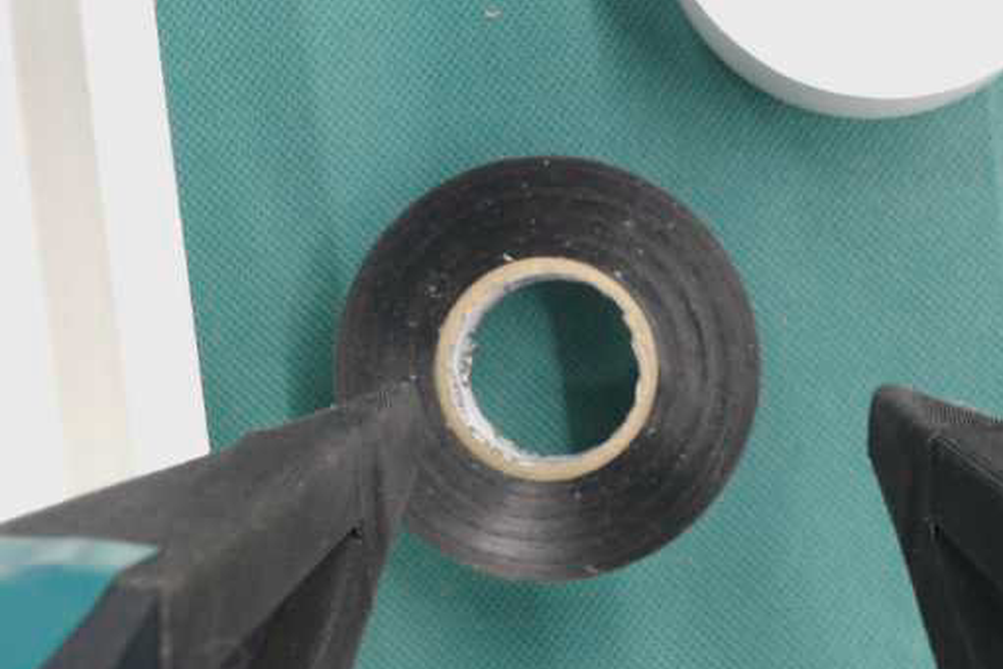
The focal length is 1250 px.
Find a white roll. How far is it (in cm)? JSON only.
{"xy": [832, 30], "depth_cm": 20.4}
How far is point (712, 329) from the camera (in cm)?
20.4
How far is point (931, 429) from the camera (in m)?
0.139
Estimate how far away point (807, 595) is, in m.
0.222
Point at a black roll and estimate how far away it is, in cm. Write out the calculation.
Position in the image: (508, 217)
Edges: (452, 179), (654, 549)
Size in pixels = sqrt((654 - 452)^2 + (549 - 179)^2) = 422 px
Real size ≈ 6.9 cm
Distance from the camera = focal length * real size / size in pixels = 1250 * 6.9 / 422 = 20.4 cm
